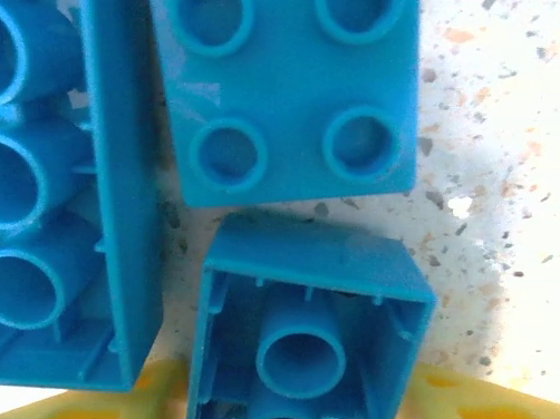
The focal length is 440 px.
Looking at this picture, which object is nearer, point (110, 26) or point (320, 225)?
point (110, 26)

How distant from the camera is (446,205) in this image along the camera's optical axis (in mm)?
79

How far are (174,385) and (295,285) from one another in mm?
32

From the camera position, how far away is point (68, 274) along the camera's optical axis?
0.212 ft

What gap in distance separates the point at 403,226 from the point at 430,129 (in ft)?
0.059

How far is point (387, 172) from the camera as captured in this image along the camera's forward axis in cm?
5.4

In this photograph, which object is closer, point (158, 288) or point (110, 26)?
point (110, 26)

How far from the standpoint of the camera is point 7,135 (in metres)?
0.056

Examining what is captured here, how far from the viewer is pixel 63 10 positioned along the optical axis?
0.213 feet

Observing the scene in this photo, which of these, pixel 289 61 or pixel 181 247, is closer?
pixel 289 61

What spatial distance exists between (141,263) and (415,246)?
49 millimetres

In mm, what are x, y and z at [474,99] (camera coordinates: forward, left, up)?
(72, -32, 18)

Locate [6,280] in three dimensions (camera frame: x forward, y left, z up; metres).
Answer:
(0.066, 0.042, -0.011)

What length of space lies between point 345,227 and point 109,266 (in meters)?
0.041

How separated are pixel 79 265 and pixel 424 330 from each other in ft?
0.172

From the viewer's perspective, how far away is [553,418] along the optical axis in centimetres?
6.4

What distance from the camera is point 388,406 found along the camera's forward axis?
2.67 inches

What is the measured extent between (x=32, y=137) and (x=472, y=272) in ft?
0.253

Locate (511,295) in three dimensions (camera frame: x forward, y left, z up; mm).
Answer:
(84, -45, -17)

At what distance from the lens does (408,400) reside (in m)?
0.077

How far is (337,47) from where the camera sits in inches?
2.06
